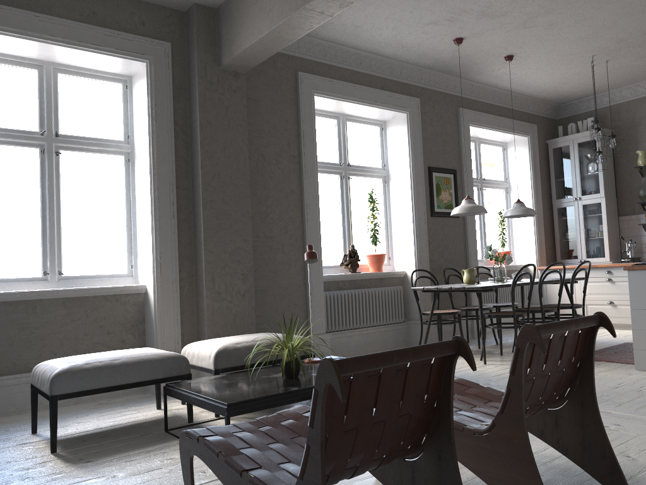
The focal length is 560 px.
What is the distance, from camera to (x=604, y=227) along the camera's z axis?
7.79 metres

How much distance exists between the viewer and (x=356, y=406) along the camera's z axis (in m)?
1.51

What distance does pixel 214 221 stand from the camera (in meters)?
4.79

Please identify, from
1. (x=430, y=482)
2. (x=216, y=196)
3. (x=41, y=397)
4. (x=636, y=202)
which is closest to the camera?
(x=430, y=482)

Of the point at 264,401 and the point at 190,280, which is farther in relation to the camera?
the point at 190,280

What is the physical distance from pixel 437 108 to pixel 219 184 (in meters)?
3.33

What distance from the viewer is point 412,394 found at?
64.7 inches

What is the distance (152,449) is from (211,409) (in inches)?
18.8

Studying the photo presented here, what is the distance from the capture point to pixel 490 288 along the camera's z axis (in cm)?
527

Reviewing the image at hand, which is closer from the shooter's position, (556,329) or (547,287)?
(556,329)

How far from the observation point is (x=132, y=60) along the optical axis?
4.65 meters

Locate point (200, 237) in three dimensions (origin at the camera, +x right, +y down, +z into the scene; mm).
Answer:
(-1249, -46, 4752)

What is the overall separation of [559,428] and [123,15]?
444 cm

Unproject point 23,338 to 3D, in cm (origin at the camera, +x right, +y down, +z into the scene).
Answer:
(-243, 72, 419)

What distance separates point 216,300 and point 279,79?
7.56ft

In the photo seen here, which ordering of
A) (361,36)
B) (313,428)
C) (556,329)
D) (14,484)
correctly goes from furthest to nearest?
1. (361,36)
2. (14,484)
3. (556,329)
4. (313,428)

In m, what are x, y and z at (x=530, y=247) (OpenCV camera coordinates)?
(2.70, 0.08, 8.20)

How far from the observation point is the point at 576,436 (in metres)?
2.28

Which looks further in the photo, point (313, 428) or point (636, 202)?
point (636, 202)

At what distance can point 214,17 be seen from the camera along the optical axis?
4927 millimetres

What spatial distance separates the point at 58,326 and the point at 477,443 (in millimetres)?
3551

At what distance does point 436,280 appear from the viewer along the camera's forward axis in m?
6.41

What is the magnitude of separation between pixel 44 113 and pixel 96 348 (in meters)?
1.96
